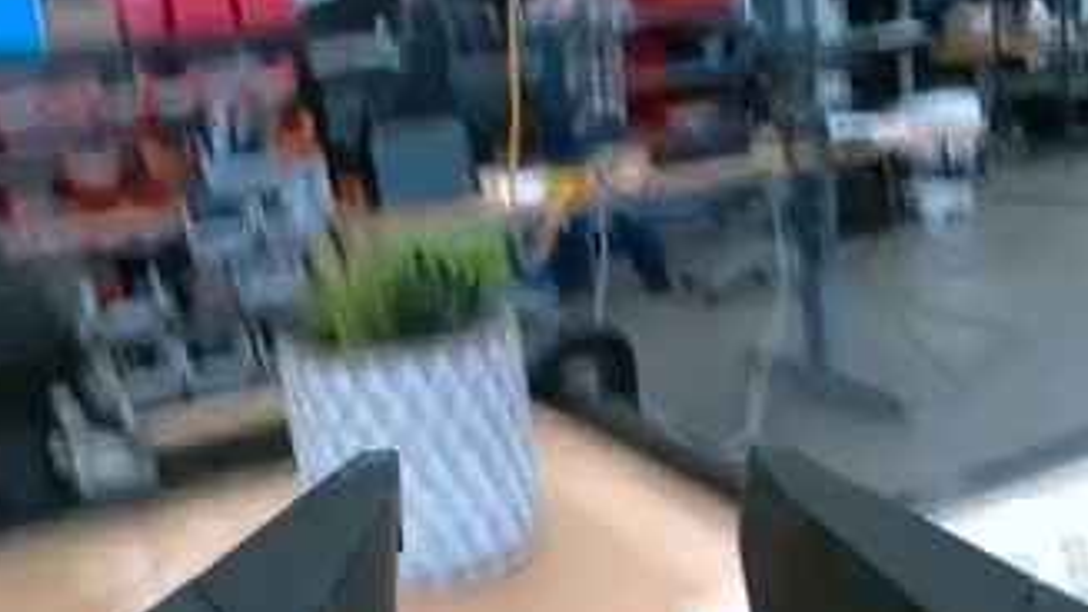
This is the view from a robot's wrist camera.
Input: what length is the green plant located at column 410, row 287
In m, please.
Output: 0.107 m
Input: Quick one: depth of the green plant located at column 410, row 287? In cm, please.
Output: 54.6 cm
